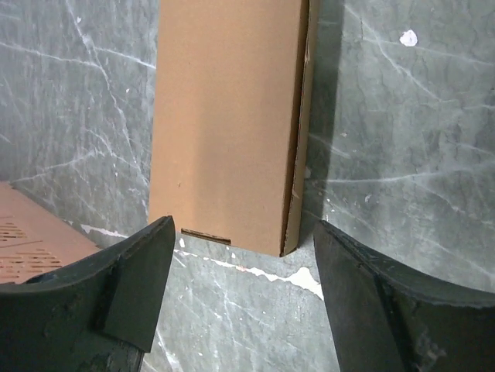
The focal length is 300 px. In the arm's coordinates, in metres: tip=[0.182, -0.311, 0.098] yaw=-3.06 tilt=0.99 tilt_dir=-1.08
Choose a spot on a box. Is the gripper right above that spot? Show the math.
Box: at (234, 65)
Going straight down, the gripper lands at: (311, 214)
Offset right in the image ≈ -0.044 m
Offset up in the image ≈ 0.108 m
Image right, in the arm's axes = (cos(yaw), sin(yaw)) = (cos(-3.06), sin(-3.06)) = (-0.997, -0.082)
Image up, in the arm's axes = (-sin(yaw), cos(yaw)) = (0.082, -0.997)
Move = offset right × image right + offset up × image up = -0.044 × (-0.997, -0.082) + 0.108 × (0.082, -0.997) = (0.053, -0.104) m
Target = tip + move = (0.182, -0.311) + (0.053, -0.104) = (0.235, -0.415) m
Length of the move = √(0.053² + (-0.104)²) = 0.117 m
Lined up (within 0.02 m)? 0.117 ≥ 0.02, so no
